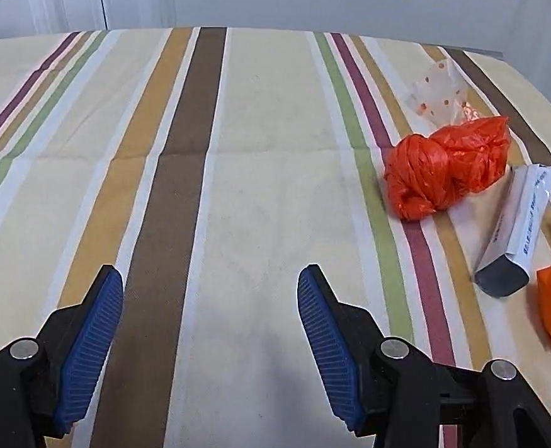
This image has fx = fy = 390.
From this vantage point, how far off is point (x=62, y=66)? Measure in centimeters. Approximately 32.4 cm.
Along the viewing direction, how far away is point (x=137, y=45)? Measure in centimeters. It's 35.7 cm away.
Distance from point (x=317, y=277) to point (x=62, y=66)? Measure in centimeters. Around 35.2 cm, point to point.
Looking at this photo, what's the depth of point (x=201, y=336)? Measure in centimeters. Around 16.8 cm.
